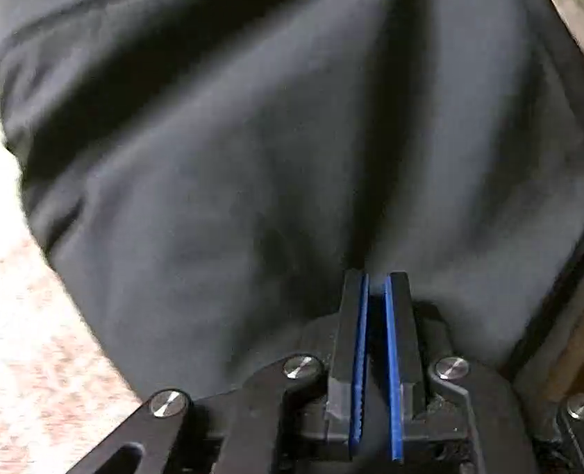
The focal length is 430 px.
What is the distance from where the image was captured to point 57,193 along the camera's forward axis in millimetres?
152

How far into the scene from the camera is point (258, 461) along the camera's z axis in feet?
0.200

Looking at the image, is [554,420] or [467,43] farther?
[467,43]

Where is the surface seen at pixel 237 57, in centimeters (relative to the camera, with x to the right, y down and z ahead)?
(-2.3, -6.9, 15.6)

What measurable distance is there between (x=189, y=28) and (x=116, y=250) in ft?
0.303

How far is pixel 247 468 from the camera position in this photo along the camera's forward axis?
59mm

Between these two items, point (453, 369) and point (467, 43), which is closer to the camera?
point (453, 369)

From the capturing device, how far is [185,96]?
0.154 m

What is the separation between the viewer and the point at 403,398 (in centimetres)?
7.5

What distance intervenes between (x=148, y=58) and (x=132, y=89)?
1.4cm

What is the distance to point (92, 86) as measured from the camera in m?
0.154

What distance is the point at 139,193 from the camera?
0.147 meters

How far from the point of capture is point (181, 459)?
0.221ft

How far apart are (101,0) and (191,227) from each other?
11.6 cm

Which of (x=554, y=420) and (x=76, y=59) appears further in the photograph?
(x=76, y=59)

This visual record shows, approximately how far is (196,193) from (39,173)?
2.93 inches

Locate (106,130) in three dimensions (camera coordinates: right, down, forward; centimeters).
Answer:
(-7.5, -3.9, 15.4)

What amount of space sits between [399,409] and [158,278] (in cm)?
9.5

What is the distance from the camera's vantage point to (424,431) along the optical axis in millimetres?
69

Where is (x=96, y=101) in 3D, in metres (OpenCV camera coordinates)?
(-0.082, -0.051, 0.154)

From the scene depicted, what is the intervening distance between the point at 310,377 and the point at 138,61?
13.9 cm
